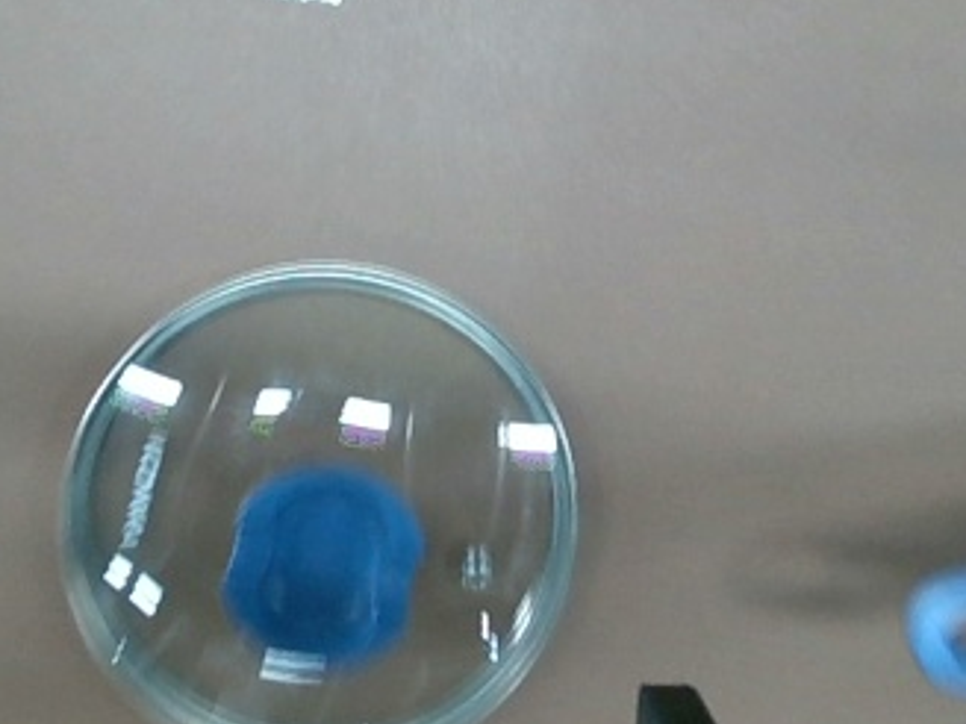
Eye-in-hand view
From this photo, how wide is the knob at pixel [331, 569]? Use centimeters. Close to 5.3 centimeters.
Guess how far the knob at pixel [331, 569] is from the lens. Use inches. It's roughly 13.1 inches from the lens.
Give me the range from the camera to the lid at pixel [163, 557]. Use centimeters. 38.4 centimeters from the camera.
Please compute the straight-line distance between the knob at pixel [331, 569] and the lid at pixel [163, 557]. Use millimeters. It comes to 79 millimeters.
